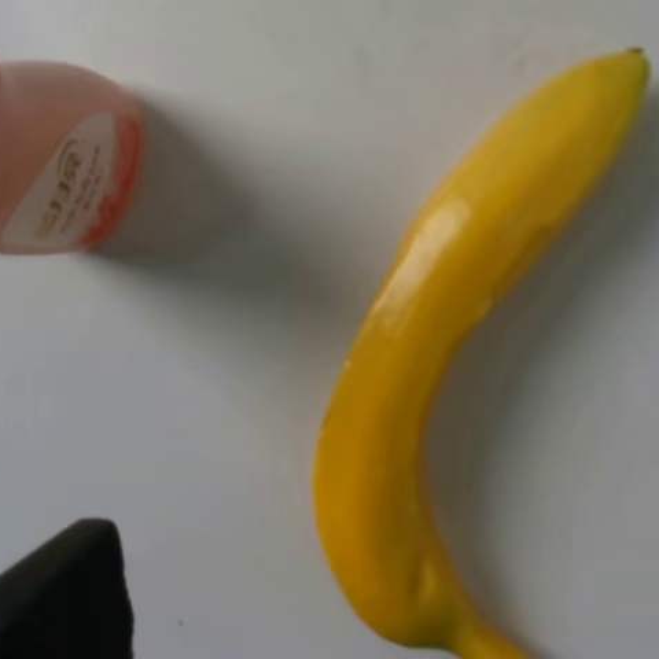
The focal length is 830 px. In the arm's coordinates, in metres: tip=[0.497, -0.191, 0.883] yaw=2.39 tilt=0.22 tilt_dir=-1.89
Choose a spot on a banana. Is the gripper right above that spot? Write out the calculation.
Banana: pixel (433, 383)
Going straight down, the gripper lands at: (456, 347)
Error right in the picture ≈ -0.007 m
Error up in the picture ≈ -0.010 m
Picture right, in the arm's axes = (cos(yaw), sin(yaw)) = (cos(2.39), sin(2.39)) = (-0.731, 0.683)
Picture up, in the arm's axes = (-sin(yaw), cos(yaw)) = (-0.683, -0.731)
Move = error right × picture right + error up × picture up = -0.007 × (-0.731, 0.683) + (-0.010) × (-0.683, -0.731) = (0.012, 0.003) m
Target = tip + move = (0.497, -0.191) + (0.012, 0.003) = (0.509, -0.188) m
Distance to move = √(0.012² + 0.003²) = 0.012 m
Lined up (within 0.02 m)? 0.012 < 0.02, so yes
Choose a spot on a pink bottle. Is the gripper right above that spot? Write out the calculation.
Pink bottle: pixel (50, 159)
Going straight down, the gripper lands at: (456, 347)
Error right in the picture ≈ -0.102 m
Error up in the picture ≈ 0.053 m
Picture right, in the arm's axes = (cos(yaw), sin(yaw)) = (cos(2.39), sin(2.39)) = (-0.731, 0.683)
Picture up, in the arm's axes = (-sin(yaw), cos(yaw)) = (-0.683, -0.731)
Move = error right × picture right + error up × picture up = -0.102 × (-0.731, 0.683) + 0.053 × (-0.683, -0.731) = (0.038, -0.108) m
Target = tip + move = (0.497, -0.191) + (0.038, -0.108) = (0.535, -0.299) m
Distance to move = √(0.038² + (-0.108)²) = 0.114 m
Lined up (within 0.02 m)? 0.114 ≥ 0.02, so no
